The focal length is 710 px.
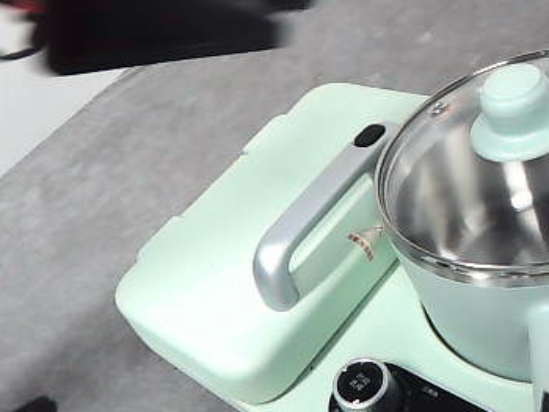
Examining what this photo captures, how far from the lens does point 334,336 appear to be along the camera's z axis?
432 millimetres

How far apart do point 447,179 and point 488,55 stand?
13.43 inches

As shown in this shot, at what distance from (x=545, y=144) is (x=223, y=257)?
227mm

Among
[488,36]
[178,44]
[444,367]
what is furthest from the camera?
[488,36]

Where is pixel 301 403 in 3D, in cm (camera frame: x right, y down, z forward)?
(1.6, 11.5, 40.5)

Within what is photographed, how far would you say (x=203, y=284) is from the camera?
0.47 meters

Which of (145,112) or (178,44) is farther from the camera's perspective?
(145,112)

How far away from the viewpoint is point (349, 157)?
1.459 ft

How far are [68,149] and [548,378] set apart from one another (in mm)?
734

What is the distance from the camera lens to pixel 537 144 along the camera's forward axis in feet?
1.07

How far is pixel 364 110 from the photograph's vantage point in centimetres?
52.9

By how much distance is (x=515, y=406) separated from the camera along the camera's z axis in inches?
13.84

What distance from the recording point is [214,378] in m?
0.42

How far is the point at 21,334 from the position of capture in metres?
0.67

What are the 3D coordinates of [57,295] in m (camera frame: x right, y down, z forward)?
(-0.209, 0.087, 0.687)

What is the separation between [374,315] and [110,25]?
0.23m

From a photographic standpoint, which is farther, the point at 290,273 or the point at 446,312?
the point at 290,273

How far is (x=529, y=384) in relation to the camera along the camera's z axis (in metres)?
0.36

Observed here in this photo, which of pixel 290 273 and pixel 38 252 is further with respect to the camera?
pixel 38 252

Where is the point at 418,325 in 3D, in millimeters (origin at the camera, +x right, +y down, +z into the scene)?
(86, 71, 415)

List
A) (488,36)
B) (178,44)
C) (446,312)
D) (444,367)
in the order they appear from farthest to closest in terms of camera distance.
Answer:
1. (488,36)
2. (444,367)
3. (446,312)
4. (178,44)

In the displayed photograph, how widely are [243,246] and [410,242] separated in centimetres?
15.9

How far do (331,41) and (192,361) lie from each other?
0.50 metres
